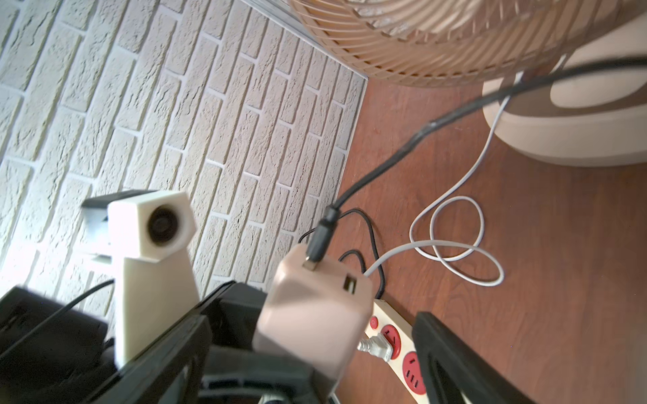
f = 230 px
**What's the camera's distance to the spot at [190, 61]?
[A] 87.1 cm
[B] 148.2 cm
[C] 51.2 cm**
[C]

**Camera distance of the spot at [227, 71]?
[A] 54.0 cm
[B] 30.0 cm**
[A]

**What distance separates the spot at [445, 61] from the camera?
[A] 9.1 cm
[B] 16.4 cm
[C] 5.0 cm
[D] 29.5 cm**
[B]

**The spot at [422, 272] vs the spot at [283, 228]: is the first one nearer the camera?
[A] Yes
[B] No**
[A]

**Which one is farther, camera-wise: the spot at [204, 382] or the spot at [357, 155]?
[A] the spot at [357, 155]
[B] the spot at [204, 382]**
[A]

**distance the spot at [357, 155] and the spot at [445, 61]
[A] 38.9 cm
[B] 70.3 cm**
[A]

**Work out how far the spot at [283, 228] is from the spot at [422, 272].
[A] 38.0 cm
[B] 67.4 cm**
[A]

